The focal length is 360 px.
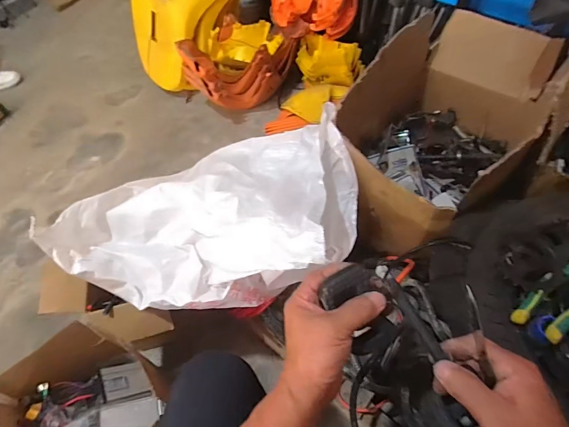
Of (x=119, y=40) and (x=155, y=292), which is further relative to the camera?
(x=119, y=40)

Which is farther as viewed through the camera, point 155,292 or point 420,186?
point 420,186

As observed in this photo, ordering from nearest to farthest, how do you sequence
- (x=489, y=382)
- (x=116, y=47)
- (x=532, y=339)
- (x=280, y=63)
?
(x=489, y=382) < (x=532, y=339) < (x=280, y=63) < (x=116, y=47)

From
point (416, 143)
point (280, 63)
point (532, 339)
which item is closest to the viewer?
point (532, 339)

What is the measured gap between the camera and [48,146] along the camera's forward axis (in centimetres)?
135.5

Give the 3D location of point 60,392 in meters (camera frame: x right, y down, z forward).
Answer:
(-0.399, 0.318, 0.636)

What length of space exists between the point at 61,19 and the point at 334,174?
202.2 cm

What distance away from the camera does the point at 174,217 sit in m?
0.60

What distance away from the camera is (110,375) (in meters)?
0.68

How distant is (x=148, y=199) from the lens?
23.64 inches

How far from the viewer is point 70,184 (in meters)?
1.25

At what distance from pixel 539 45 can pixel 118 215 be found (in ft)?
3.27

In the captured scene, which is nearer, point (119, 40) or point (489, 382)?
point (489, 382)

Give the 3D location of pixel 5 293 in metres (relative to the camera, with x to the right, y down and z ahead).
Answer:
(-0.812, 0.234, 1.042)

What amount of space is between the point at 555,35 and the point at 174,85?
1.21 metres

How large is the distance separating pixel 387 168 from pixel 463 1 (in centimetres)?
57.3

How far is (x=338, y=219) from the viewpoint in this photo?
25.77 inches

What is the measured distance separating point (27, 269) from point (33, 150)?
51.0 centimetres

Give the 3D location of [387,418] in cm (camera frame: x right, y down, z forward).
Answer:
(20.9, 41.4, 72.2)

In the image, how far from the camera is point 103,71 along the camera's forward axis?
1.63 m

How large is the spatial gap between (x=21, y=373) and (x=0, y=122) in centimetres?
128.5

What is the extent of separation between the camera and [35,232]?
0.51 m

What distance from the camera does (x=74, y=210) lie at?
0.57 meters
